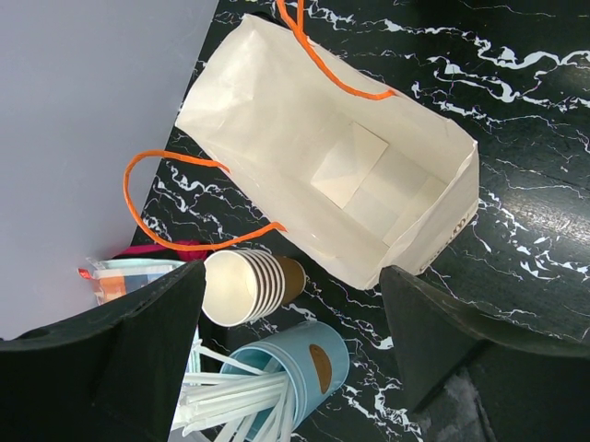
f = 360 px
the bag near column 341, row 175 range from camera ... 52 centimeters
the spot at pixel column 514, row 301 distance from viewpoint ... 41 centimeters
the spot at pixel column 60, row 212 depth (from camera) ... 58 centimeters
